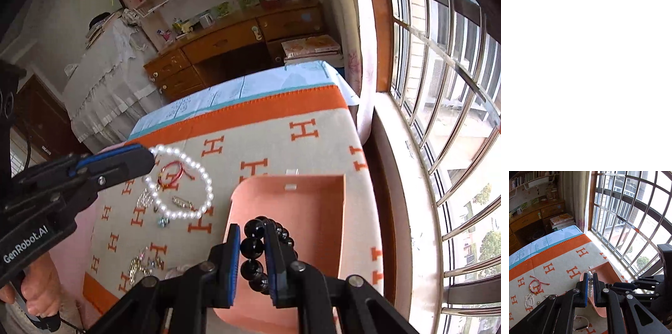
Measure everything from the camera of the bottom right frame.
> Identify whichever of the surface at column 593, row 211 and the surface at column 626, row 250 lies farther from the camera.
surface at column 593, row 211
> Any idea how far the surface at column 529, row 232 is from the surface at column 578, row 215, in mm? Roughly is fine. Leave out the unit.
814
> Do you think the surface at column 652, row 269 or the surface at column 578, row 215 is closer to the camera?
surface at column 652, row 269
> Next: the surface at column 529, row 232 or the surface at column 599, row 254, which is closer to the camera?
surface at column 599, row 254
